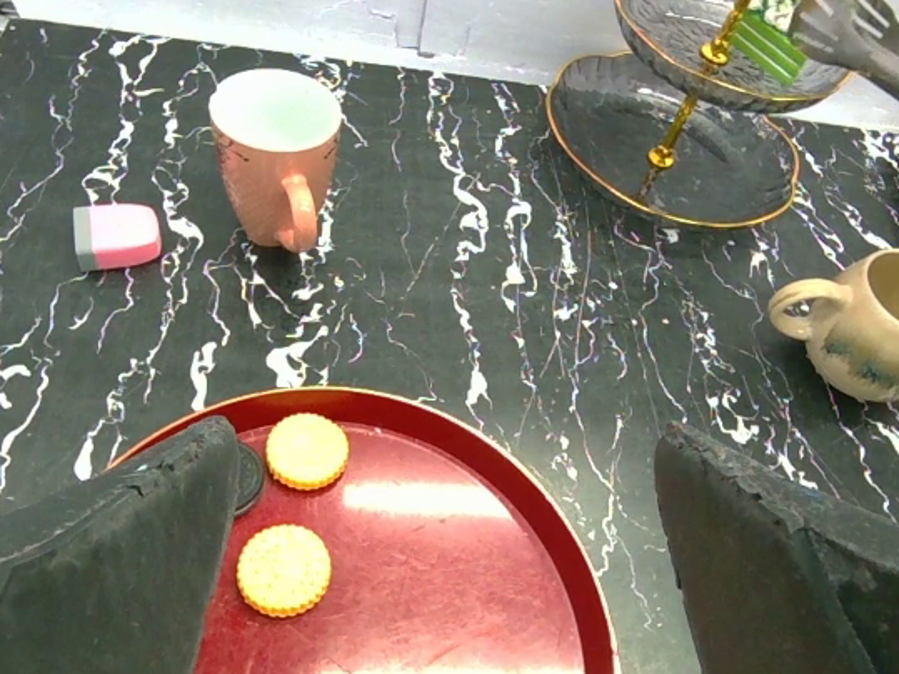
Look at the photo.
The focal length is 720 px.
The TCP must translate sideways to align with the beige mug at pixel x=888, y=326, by 291 millimeters right.
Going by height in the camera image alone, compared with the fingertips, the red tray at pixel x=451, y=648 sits lower.
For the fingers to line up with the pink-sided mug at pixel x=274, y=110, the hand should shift 114 millimeters left.
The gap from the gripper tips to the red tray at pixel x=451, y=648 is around 273 millimeters.
